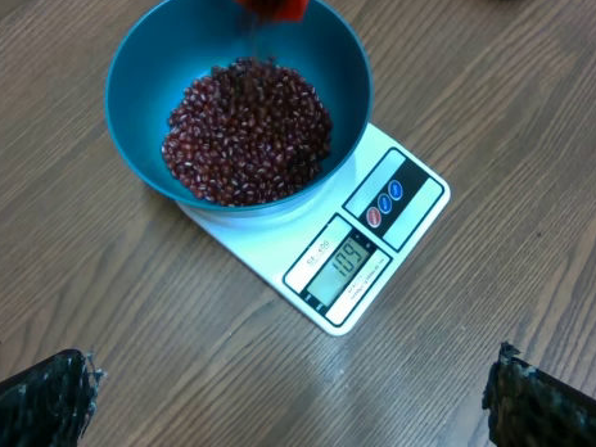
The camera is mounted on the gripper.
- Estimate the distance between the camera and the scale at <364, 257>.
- 31.3 centimetres.
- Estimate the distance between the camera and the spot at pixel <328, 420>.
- 29.5 centimetres.
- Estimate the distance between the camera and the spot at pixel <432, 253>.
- 33.2 centimetres.
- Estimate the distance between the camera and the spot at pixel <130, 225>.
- 33.9 centimetres.
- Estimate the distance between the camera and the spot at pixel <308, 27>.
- 29.7 centimetres.
